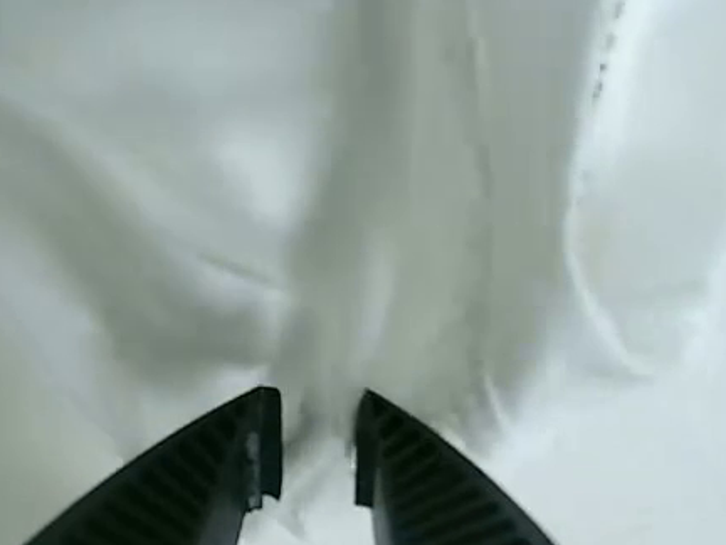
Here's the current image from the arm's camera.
point (185, 396) camera depth = 0.155m.
point (12, 412) or point (676, 123) farther away = Point (12, 412).
distance camera to the white shirt at (105, 206) = 0.133m.
